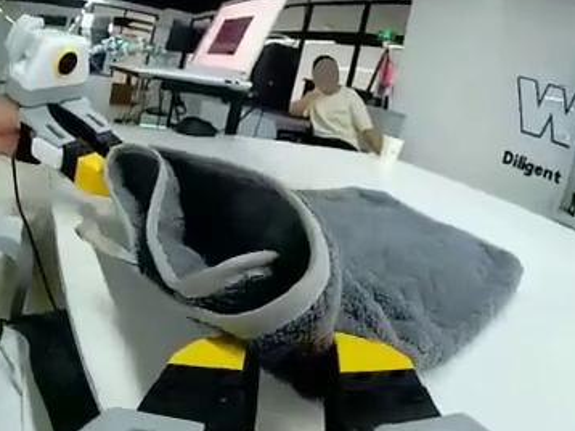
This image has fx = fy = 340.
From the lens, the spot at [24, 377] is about 20.2 centimeters away.
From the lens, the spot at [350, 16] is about 372.5 centimeters away.
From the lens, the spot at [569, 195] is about 181.1 centimeters away.
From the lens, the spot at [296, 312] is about 8.6 centimeters away.
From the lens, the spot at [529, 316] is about 23.8 centimeters away.
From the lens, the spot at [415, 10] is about 251.4 centimeters away.
